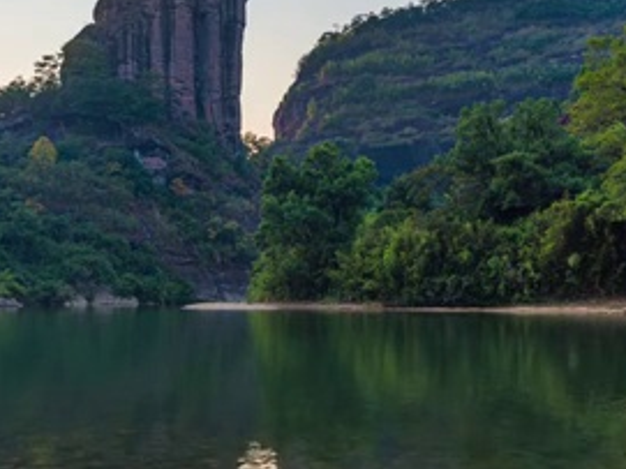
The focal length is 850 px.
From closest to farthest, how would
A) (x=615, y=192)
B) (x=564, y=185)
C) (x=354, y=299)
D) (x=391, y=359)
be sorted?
(x=391, y=359) < (x=615, y=192) < (x=564, y=185) < (x=354, y=299)

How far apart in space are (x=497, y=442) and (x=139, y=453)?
12.6 ft

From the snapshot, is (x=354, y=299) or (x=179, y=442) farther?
(x=354, y=299)

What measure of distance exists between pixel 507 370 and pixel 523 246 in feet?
87.5

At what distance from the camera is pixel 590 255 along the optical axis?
1515 inches

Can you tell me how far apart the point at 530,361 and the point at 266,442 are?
935cm

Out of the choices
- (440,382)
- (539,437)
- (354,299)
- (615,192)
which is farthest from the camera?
(354,299)

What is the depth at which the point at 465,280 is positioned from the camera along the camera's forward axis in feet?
143

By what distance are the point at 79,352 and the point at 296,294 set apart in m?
35.2

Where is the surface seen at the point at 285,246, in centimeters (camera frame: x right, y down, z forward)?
(-183, 78, 5896)

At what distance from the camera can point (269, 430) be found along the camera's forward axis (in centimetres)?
1053

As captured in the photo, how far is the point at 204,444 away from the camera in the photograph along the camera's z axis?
9.70 m

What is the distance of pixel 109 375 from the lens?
57.1 feet

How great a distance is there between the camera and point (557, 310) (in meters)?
37.4

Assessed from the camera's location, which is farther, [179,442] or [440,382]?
[440,382]

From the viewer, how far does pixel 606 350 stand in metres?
19.2

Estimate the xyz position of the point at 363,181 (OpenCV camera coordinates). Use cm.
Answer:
(351, -361, 5767)

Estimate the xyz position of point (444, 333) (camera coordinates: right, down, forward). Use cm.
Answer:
(429, 322, 2744)

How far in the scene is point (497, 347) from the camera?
21.4 metres

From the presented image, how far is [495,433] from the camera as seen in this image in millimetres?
9776

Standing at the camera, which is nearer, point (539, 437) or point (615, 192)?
point (539, 437)

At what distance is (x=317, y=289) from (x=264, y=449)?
158ft

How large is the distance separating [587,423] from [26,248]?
77456mm
